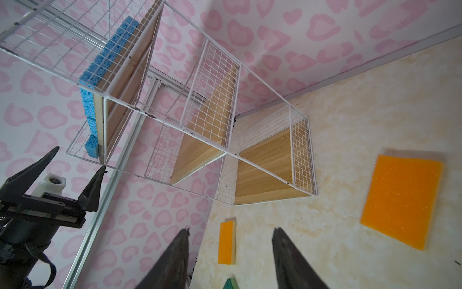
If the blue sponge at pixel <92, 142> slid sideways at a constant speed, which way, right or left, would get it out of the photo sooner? left
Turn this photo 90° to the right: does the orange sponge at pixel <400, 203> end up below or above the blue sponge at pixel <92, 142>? below
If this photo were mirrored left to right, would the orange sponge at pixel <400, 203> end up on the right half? no
